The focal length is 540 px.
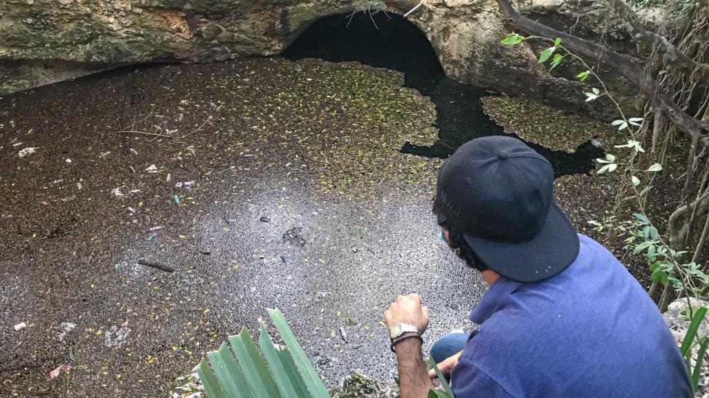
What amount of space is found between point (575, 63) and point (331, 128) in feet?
6.08

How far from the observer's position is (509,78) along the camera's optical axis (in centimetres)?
435

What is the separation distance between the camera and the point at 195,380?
94.3 inches

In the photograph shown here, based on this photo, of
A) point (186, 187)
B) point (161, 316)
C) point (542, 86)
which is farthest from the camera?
point (542, 86)

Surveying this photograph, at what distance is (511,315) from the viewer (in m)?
1.10

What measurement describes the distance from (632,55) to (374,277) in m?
2.48

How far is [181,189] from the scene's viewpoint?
11.5 feet

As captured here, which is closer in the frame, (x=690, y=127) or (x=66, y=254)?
(x=690, y=127)

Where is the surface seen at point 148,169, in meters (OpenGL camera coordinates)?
(-1.38, 0.20, -3.66)

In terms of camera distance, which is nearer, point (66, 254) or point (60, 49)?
point (66, 254)

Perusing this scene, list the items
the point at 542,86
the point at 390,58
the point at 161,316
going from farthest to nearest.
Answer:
the point at 390,58 > the point at 542,86 > the point at 161,316

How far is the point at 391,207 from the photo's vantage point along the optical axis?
11.1 ft

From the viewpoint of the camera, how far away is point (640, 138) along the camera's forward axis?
271cm

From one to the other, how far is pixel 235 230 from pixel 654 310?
2.48 m

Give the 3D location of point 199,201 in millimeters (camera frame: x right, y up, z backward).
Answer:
(-974, -17, -3432)

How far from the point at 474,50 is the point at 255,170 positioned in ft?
6.65

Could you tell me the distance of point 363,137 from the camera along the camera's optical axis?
3973mm

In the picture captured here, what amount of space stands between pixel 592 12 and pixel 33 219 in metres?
3.91

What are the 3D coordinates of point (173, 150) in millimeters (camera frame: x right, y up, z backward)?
(-1273, 345, -3832)

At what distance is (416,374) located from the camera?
4.72 ft

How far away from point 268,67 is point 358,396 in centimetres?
340

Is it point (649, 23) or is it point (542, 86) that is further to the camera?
point (542, 86)

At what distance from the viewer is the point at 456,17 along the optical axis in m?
4.30
